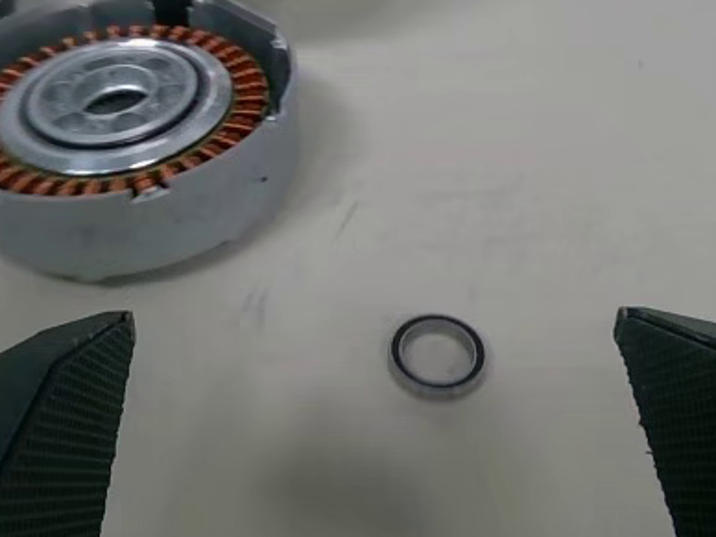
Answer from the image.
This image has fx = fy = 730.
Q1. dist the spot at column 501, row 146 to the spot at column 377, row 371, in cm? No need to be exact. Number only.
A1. 8

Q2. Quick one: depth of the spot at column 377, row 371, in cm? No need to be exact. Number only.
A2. 15

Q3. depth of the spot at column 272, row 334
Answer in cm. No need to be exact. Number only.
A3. 16

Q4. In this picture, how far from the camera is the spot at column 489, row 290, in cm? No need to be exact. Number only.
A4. 17

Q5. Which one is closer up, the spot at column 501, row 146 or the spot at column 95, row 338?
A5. spot at column 95, row 338

